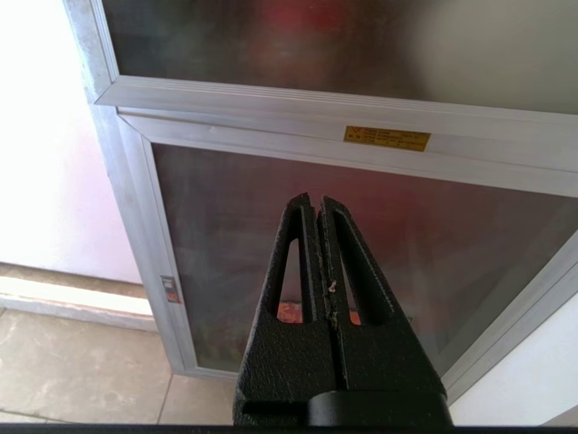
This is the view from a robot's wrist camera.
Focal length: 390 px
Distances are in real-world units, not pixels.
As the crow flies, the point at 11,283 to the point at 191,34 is 1129 millimeters.
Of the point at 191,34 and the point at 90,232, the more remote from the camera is the point at 90,232.
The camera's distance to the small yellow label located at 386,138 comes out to 423 millimeters.
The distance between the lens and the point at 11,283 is 1149 millimeters.
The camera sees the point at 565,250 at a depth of 499 millimeters.
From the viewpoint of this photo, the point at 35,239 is 1029 millimeters away.
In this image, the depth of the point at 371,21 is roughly 349 millimeters.
